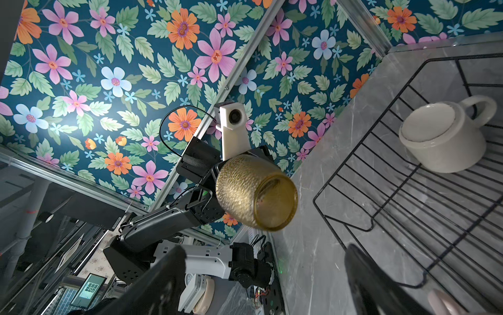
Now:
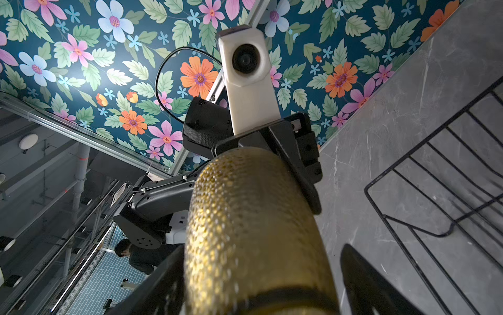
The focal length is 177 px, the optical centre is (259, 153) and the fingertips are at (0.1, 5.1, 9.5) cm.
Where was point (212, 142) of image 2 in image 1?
[200, 170]
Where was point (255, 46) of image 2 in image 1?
[239, 110]
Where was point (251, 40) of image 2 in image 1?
[237, 107]
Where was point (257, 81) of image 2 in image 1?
[240, 127]
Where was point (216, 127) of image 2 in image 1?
[207, 159]
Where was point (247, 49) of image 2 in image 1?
[235, 111]
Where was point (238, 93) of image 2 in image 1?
[229, 133]
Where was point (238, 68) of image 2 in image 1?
[231, 121]
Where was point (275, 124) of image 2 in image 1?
[251, 150]
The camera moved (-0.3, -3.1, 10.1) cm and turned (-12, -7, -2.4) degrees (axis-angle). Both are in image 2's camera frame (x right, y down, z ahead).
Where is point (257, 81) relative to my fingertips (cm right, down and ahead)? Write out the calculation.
Match in image 1: (240, 127)
Lens distortion: small
Without the rotation = (240, 127) rotated by (12, 7, 2.4) degrees = (263, 87)
Disparity in x = 263 - 257 = 6 px, too small to triangulate
Estimated depth ≈ 14.3 cm
Right of the camera ≈ -0.1 cm
Down from the camera ≈ -5.4 cm
From the fingertips = (right, down, depth) - fingertips = (-0.1, -5.4, 14.3) - (0.1, 5.1, 9.5) = (-0.2, -10.5, 4.8) cm
Between the fingers? no
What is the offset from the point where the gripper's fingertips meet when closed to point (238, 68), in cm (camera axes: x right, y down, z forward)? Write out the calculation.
Match in image 1: (231, 121)
Lens distortion: small, but non-square pixels can throw off triangulation
Estimated depth ≈ 13.4 cm
Right of the camera ≈ -1.6 cm
Down from the camera ≈ -6.0 cm
From the fingertips = (right, down, depth) - fingertips = (-1.6, -6.0, 13.4) - (0.1, 5.1, 9.5) = (-1.7, -11.1, 3.9) cm
Between the fingers? no
